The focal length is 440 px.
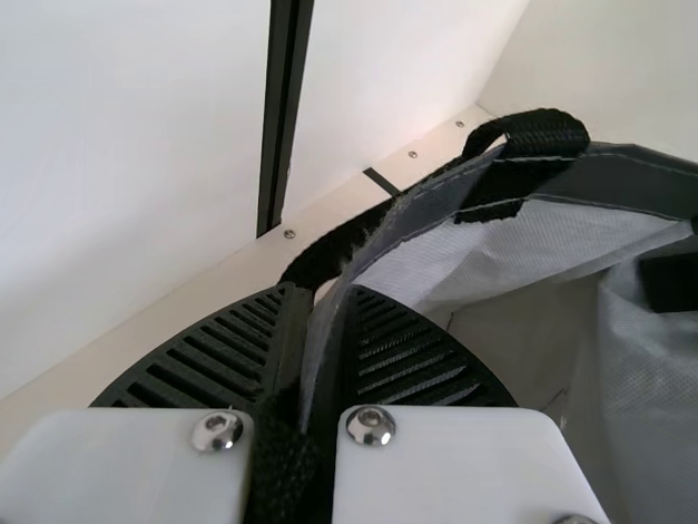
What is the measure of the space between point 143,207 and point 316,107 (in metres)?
0.193

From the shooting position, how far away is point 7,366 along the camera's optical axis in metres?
0.346

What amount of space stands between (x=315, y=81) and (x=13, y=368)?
354 millimetres

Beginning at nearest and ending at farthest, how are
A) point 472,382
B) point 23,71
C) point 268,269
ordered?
point 472,382
point 23,71
point 268,269

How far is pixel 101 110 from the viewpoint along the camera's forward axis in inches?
10.26

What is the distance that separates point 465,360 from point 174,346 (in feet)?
0.206

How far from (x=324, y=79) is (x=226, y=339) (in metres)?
0.362

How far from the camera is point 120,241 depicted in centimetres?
34.9

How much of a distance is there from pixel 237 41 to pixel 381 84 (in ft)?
0.741

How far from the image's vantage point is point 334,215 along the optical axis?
56.9cm

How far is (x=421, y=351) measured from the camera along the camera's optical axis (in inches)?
3.76

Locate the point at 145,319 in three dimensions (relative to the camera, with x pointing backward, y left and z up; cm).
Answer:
(-43.6, 20.5, -5.8)

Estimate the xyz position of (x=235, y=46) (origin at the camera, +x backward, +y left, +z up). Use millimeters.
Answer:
(-303, 80, 152)

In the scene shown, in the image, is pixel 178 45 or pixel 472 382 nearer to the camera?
pixel 472 382

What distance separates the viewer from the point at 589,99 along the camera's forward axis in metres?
0.659

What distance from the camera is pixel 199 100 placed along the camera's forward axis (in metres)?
0.314

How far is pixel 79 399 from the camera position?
382 millimetres

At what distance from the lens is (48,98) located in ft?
0.764

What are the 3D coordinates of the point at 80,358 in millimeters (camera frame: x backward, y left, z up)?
(-401, 248, -89)

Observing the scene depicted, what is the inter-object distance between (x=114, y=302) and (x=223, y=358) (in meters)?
0.356

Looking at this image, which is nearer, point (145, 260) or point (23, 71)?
point (23, 71)

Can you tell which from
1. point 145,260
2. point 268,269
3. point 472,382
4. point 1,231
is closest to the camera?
point 472,382

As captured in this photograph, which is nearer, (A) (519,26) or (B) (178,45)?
(B) (178,45)
